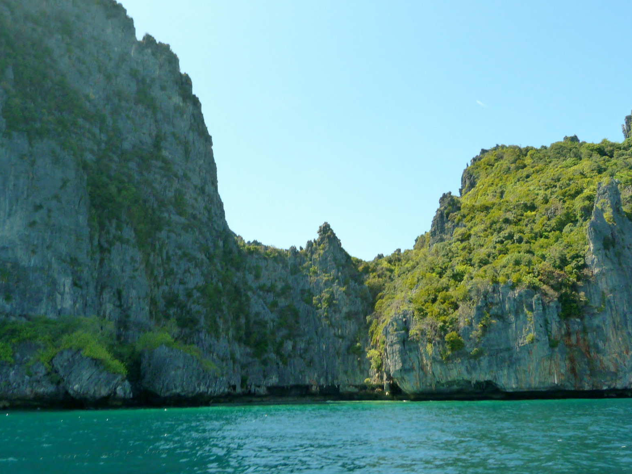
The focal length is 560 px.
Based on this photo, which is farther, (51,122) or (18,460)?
(51,122)

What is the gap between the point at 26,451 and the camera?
71.9 ft

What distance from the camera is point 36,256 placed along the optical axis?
192 ft

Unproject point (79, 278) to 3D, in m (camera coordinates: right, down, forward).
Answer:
(-26.91, 4.76, 63.01)

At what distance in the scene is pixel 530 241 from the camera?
71248mm

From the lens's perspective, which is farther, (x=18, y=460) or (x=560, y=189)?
(x=560, y=189)

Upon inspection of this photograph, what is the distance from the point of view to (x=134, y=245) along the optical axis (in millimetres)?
73818

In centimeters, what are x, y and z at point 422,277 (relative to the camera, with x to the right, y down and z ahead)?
(1499, 566, 7920)

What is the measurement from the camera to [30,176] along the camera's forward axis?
6218 centimetres

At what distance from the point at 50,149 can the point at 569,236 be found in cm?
6308

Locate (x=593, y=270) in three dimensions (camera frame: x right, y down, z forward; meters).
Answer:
(30.67, 3.68, 62.49)

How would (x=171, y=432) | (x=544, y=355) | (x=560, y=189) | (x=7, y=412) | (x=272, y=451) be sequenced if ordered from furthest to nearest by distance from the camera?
(x=560, y=189) > (x=544, y=355) > (x=7, y=412) > (x=171, y=432) > (x=272, y=451)

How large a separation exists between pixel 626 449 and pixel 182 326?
63212mm

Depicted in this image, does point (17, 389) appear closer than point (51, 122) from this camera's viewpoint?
Yes

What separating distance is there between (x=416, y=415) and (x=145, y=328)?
39111mm

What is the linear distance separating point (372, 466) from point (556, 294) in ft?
160

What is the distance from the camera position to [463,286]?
70.6 meters

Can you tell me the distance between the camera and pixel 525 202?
7746 cm

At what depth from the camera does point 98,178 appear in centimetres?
7428

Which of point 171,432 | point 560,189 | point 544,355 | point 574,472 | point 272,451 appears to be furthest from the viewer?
point 560,189

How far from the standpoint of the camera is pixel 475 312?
6585 centimetres

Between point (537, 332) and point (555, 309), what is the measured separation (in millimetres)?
3268

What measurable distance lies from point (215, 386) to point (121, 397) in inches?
549
